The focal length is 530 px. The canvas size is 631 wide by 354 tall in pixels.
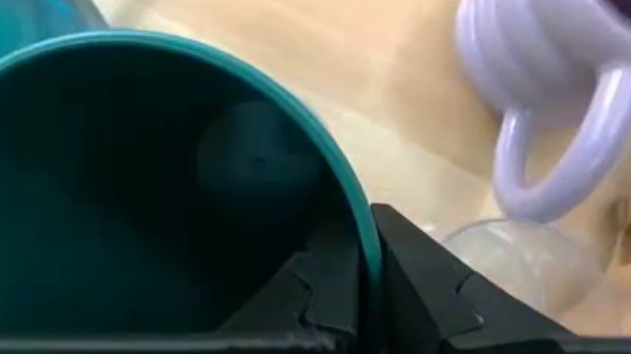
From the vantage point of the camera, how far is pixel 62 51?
88 mm

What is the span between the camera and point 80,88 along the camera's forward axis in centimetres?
10.6

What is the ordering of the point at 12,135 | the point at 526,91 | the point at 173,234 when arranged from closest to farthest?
the point at 12,135, the point at 173,234, the point at 526,91

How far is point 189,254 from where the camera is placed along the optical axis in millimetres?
154

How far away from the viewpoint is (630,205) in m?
0.251

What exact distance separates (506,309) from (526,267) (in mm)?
201

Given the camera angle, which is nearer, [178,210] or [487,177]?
[178,210]

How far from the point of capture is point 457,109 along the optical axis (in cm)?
26.2

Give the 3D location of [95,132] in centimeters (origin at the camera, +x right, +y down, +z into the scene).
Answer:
(-5.2, -1.1, 12.5)

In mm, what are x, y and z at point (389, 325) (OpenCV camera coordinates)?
(12, 23, 84)

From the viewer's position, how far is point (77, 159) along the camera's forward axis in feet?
0.413

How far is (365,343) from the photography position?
84mm

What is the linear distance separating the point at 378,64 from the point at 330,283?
206mm

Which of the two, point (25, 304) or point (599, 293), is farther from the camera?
point (599, 293)

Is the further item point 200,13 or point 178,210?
point 200,13

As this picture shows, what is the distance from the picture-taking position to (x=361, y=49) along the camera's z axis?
263 millimetres

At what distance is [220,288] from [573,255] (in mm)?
180

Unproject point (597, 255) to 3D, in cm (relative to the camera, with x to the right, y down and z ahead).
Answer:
(13.8, 3.8, 25.8)

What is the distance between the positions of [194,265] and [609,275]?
0.199 m

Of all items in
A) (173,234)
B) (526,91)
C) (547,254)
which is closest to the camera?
(173,234)

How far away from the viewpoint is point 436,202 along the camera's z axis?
26.0cm

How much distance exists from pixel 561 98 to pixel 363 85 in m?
0.094

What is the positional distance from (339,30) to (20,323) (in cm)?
19.7
